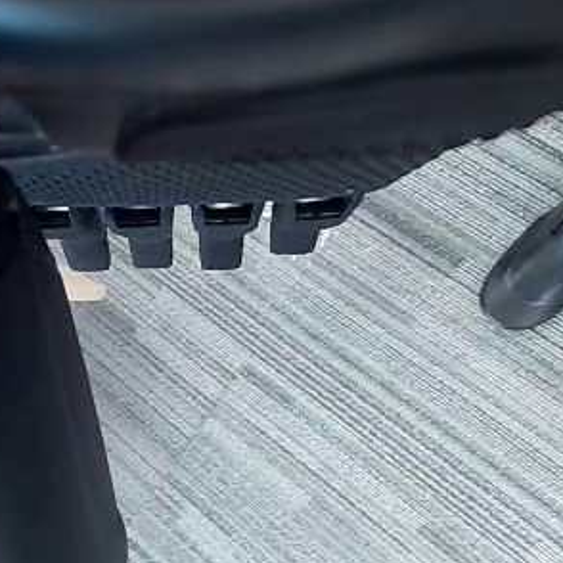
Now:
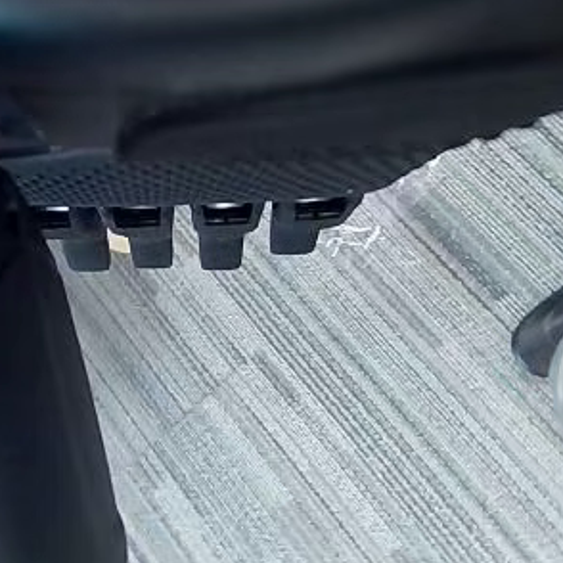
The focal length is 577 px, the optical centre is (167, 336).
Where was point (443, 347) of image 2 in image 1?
[417, 322]
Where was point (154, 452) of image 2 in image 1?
[168, 484]
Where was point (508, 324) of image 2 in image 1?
[472, 287]
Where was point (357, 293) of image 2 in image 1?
[324, 290]
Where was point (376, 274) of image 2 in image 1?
[337, 268]
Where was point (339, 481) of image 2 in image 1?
[351, 472]
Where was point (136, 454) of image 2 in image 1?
[152, 489]
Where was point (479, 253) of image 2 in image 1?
[429, 225]
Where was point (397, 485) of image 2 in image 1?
[407, 463]
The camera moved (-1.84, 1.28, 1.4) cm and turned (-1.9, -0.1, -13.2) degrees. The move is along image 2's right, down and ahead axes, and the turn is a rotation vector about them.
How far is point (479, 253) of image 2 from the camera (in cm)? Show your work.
Same point in image 1: (429, 225)
Lens distortion: small
Corrected for the turn = (429, 225) rotated by (1.9, 0.1, 13.2) degrees = (452, 269)
Shift in x = 452 − 479 = -27 px
Pixels from centre = 452 − 167 = 285 px
Depth = (focal length × move right − pixels from centre × move ahead) / shift = (577 × (-1.84) − 285 × 1.4) / (-27) = (-1061.68 − 399) / (-27) = -1460.68 / (-27) = 54.1 cm
